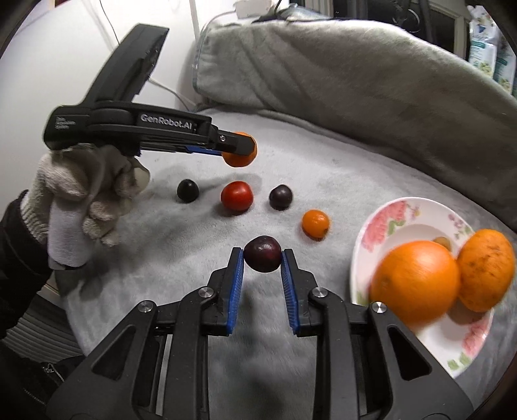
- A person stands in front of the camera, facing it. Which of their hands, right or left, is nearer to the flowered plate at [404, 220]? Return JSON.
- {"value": "left"}
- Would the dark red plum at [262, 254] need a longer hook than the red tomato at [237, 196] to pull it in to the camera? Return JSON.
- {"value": "no"}
